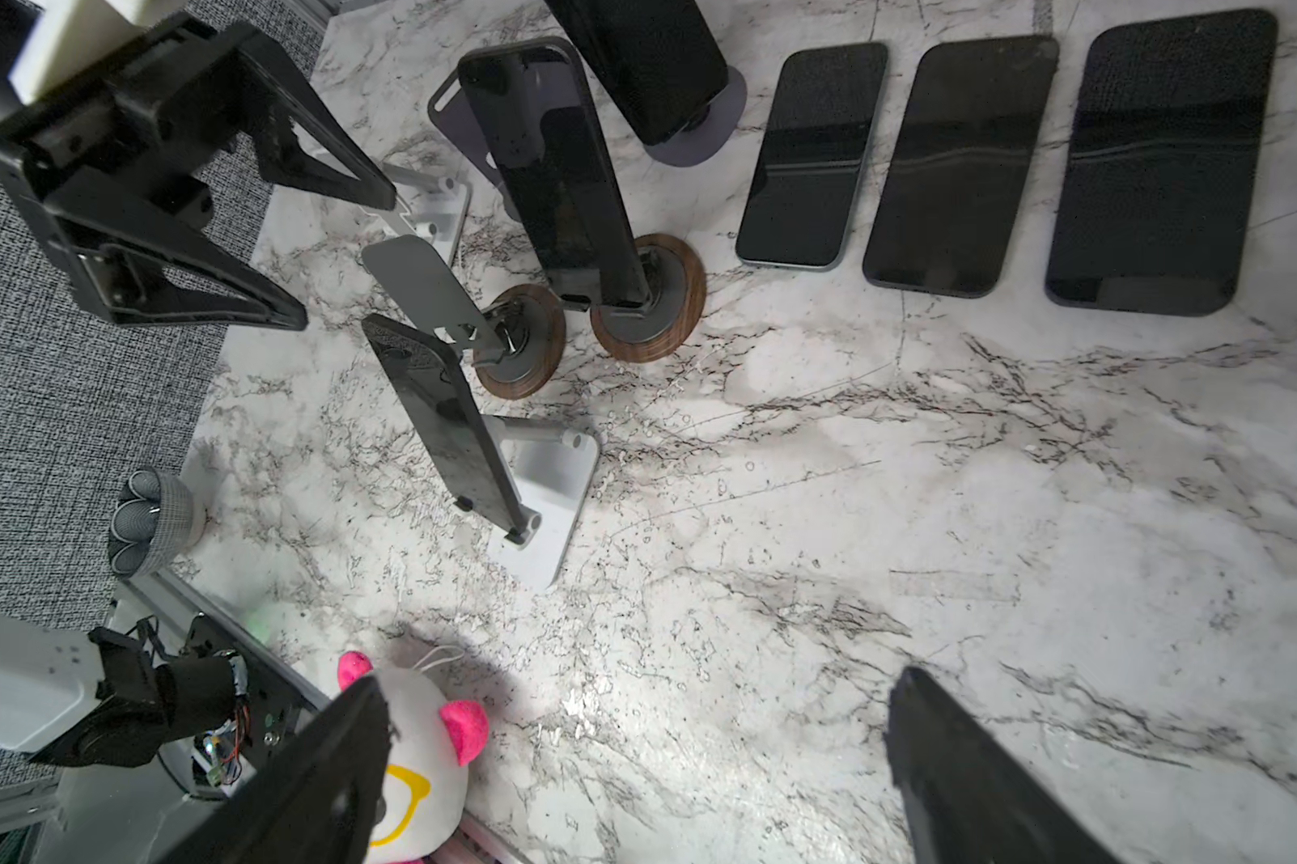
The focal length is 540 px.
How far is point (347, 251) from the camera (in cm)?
61.2
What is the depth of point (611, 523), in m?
0.383
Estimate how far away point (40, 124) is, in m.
0.189
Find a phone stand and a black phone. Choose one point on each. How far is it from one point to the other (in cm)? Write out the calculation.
Phone stand: at (530, 340), depth ≈ 44.0 cm
Black phone: at (805, 182), depth ≈ 35.8 cm
Offset in the image plane ≈ 21.5 cm
Depth offset = 44.0 − 35.8 = 8.2 cm
Straight-line distance = √(offset in the image plane² + depth offset²) = √(21.5² + 8.2²) = 23.0 cm
